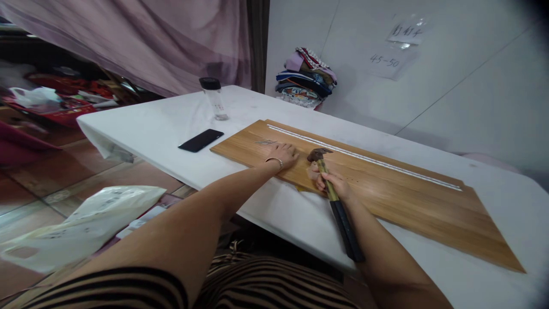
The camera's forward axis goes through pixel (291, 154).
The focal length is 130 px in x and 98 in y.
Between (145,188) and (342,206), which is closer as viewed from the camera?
(342,206)

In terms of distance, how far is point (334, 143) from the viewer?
575 mm

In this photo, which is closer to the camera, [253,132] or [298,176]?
[298,176]

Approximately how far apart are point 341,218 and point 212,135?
0.57 meters

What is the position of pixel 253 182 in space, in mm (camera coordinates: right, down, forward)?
(-81, 79, 287)

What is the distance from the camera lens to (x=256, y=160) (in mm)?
434

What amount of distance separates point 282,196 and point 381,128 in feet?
4.10

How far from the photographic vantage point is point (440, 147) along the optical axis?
3.801ft

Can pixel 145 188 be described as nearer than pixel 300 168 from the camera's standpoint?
No

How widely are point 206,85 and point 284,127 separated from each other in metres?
0.35

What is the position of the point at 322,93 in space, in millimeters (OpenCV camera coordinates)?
(248, -635, 1046)

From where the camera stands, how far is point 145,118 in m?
0.57

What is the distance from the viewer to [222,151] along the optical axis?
0.44 metres

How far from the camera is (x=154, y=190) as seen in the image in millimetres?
507

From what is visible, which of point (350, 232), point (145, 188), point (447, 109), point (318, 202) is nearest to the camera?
point (350, 232)

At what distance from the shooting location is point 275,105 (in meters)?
0.81

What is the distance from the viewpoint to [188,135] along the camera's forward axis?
511 millimetres

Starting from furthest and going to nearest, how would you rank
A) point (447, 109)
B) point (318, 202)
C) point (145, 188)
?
1. point (447, 109)
2. point (145, 188)
3. point (318, 202)

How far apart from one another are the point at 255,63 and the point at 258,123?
1.60 metres

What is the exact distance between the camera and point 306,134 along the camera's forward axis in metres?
0.59

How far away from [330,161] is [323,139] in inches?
5.93

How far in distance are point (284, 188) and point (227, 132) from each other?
37.5 centimetres

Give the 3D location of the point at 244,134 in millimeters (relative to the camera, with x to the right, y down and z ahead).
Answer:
(-189, -109, 535)
